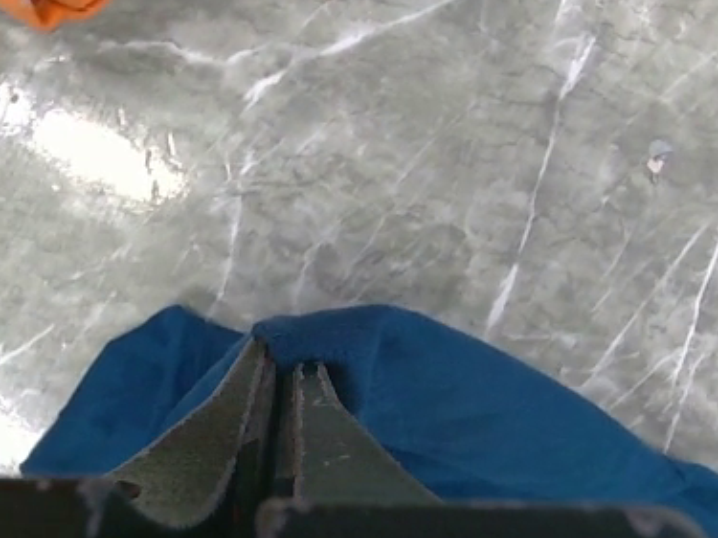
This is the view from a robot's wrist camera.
How far is pixel 328,416 from me, looking through this camera, in millimetres?
Answer: 102
Which one is more in the foreground, pixel 711,357 or pixel 106,244?
Answer: pixel 106,244
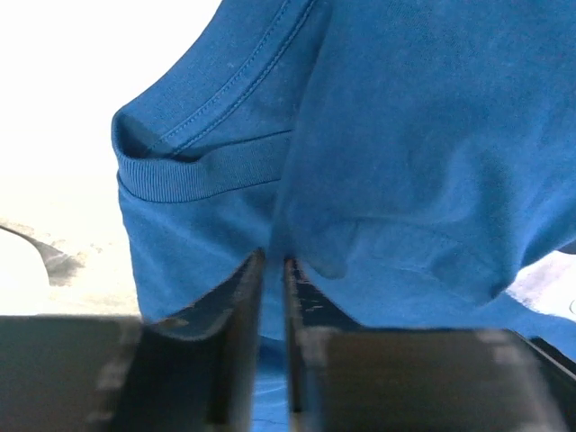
How far is pixel 436,72 from me, looking through this camera, in millimetres?
Answer: 134
Which one is more in the foreground, pixel 87,295 or pixel 28,133?
Answer: pixel 28,133
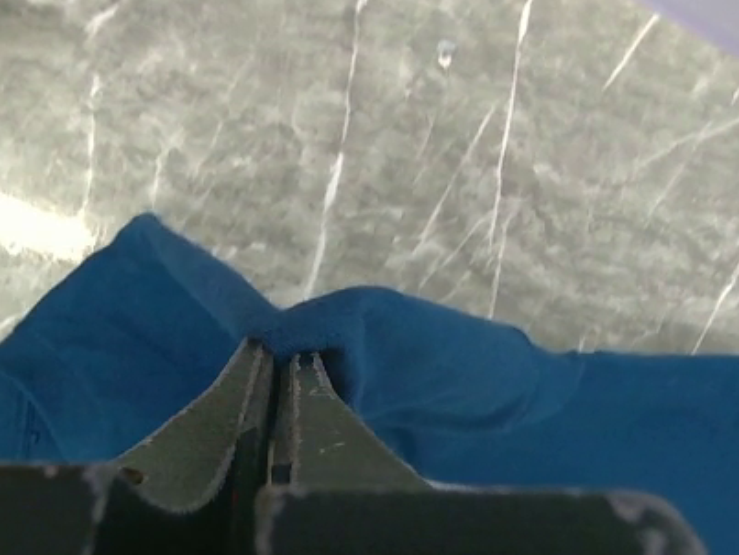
How far is pixel 679,489 from me, looking through this camera, in millimetres?
Answer: 462
Which one is more in the foreground, pixel 481,414 or pixel 261,409?
Answer: pixel 261,409
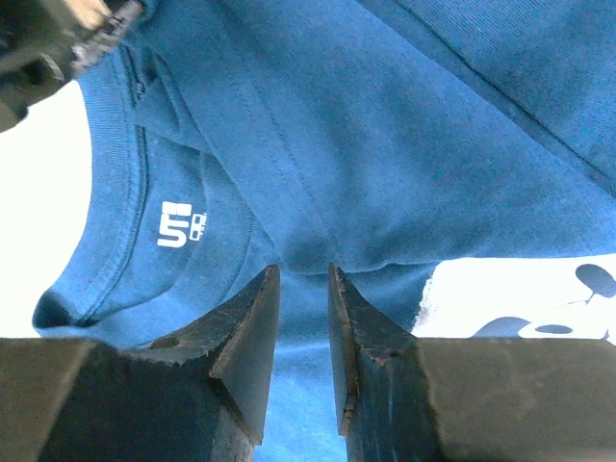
How far is pixel 236,189 from me, looking through this camera, in millimetres?
Answer: 157
Which one is more in the foreground, pixel 553,212 or pixel 45,133?
Answer: pixel 553,212
